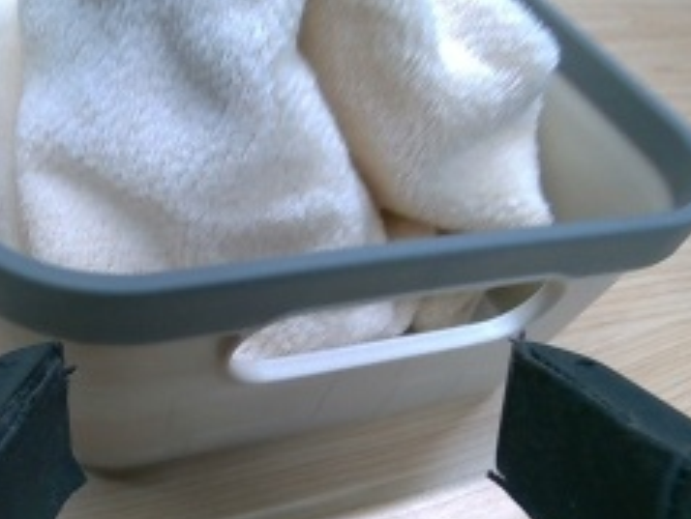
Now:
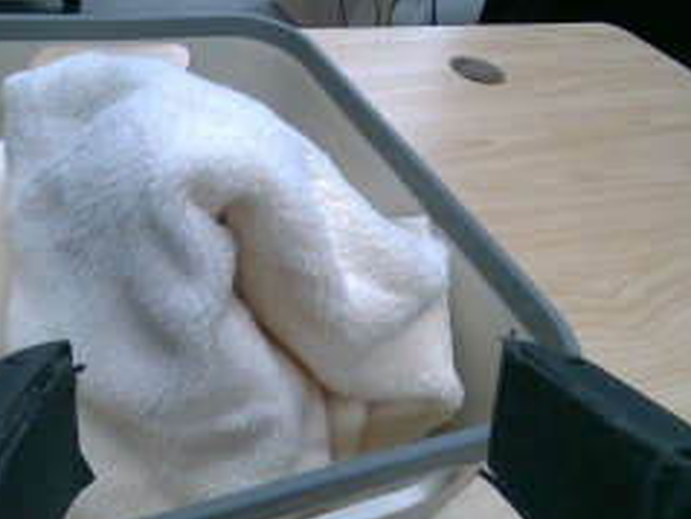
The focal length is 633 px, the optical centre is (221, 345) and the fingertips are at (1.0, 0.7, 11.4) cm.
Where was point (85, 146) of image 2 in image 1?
out of view
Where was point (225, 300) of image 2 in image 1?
[290, 39]
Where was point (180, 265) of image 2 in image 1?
out of view
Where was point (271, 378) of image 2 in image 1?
[338, 161]
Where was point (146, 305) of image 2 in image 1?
[192, 41]
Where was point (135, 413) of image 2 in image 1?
[169, 191]
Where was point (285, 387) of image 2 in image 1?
[352, 180]
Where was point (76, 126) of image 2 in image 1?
out of view
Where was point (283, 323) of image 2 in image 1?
[352, 103]
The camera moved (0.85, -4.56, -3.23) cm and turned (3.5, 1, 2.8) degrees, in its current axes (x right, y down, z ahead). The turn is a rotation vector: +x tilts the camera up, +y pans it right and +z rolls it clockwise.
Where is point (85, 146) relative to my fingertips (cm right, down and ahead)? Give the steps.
Match in image 1: out of view, so can't triangulate
Depth ~ 18.4 cm
Right of the camera = (x - centre x) * depth / focal length = (85 - 221) * 18.4 / 633 = -4.0 cm
Down from the camera = (y - centre y) * depth / focal length = (146 - 345) * 18.4 / 633 = -5.8 cm
Offset = (right, down, depth) - fingertips = (-4.0, -5.8, 18.4) - (1.0, 0.7, 11.4) = (-5.0, -6.5, 7.0) cm
Between the fingers? no
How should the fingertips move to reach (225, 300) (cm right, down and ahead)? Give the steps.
Match in image 1: (290, 39)
Lens distortion: small
With the camera's turn undone = (290, 39) rotated by (-3.5, -1, -2.8) degrees = (263, 83)
Shift in y = 83 - 300 = -217 px
Pixels from centre = 83 - 345 = -262 px
Depth = (focal length * move down - pixels from centre * move ahead) / shift = (633 * (-4.56) - (-262) * (-3.23)) / (-217) = (-2886.48 - 846.26) / (-217) = -3732.74 / (-217) = 17.2 cm
Right of the camera = (x - centre x) * depth / focal length = (225 - 221) * 17.2 / 633 = 0.1 cm
Down from the camera = (y - centre y) * depth / focal length = (300 - 345) * 17.2 / 633 = -1.2 cm
Offset = (right, down, depth) - fingertips = (0.1, -1.2, 17.2) - (1.0, 0.7, 11.4) = (-0.9, -1.9, 5.8) cm
Between the fingers? no
